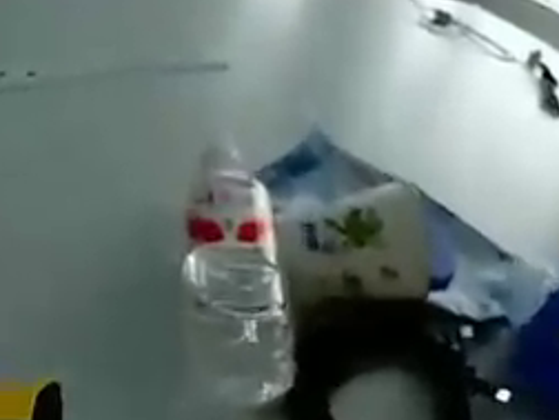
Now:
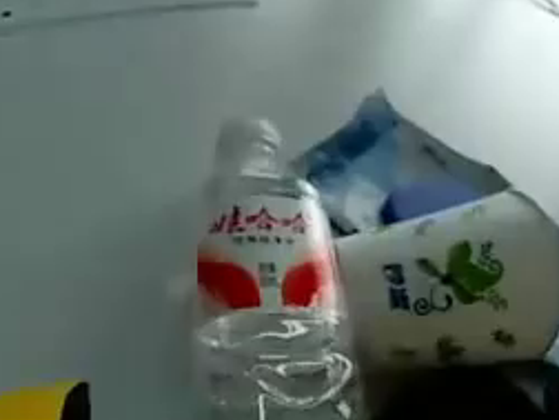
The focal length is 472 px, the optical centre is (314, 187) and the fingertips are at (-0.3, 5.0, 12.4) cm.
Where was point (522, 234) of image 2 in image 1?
[397, 202]
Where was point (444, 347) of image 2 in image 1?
[346, 277]
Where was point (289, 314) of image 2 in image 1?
[241, 245]
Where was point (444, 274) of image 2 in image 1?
[343, 228]
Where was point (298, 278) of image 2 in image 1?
[247, 228]
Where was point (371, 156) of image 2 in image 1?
[313, 175]
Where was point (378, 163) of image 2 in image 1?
[319, 181]
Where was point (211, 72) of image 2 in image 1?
[195, 119]
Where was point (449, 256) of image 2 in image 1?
[346, 217]
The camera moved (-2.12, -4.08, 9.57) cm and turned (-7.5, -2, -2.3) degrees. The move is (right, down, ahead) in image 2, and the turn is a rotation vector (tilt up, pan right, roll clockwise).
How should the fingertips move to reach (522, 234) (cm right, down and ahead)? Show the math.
In image 1: (397, 202)
Lens distortion: too large to triangulate
Depth by eye ≈ 16.2 cm
Right of the camera ≈ 7.7 cm
Down from the camera ≈ 1.7 cm
From the fingertips = (right, down, depth) − fingertips = (7.7, 1.7, 16.2) − (-0.3, 5.0, 12.4) = (8.0, -3.3, 3.8) cm
Between the fingers? no
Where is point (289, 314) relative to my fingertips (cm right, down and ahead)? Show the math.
In image 1: (241, 245)
Lens distortion: small
With the camera's turn undone = (241, 245) rotated by (7.5, 2, 2.3) degrees = (257, 180)
Disparity in y = 180 − 314 = -134 px
Pixels from centre = 180 − 187 = -7 px
Depth = (focal length × move down − pixels from centre × move ahead) / disparity = (472 × (-4.08) − (-7) × 9.57) / (-134) = (-1925.76 − (-66.99)) / (-134) = -1858.77 / (-134) = 13.9 cm
Right of the camera = (x − centre x) × depth / focal length = (289 − 314) × 13.9 / 472 = -0.7 cm
Down from the camera = (y − centre y) × depth / focal length = (314 − 187) × 13.9 / 472 = 3.7 cm
From the fingertips = (right, down, depth) − fingertips = (-0.7, 3.7, 13.9) − (-0.3, 5.0, 12.4) = (-0.4, -1.3, 1.5) cm
Between the fingers? maybe
